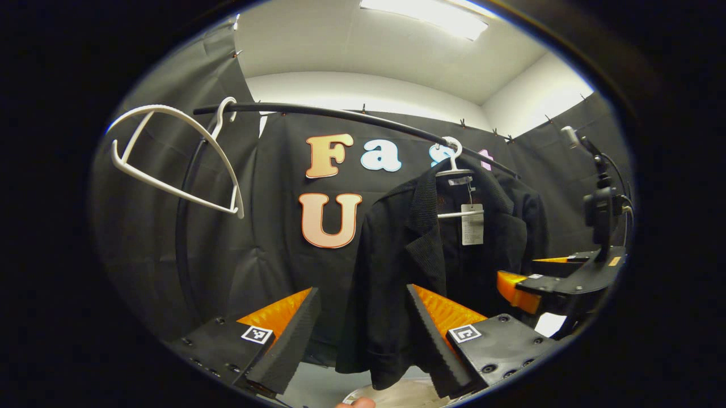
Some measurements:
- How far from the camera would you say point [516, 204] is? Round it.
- 24 centimetres
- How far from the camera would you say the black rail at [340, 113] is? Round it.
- 28 centimetres
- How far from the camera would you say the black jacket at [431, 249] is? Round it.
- 29 centimetres
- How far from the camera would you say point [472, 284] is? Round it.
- 27 centimetres
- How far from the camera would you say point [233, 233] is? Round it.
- 74 centimetres
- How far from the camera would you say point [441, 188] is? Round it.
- 35 centimetres
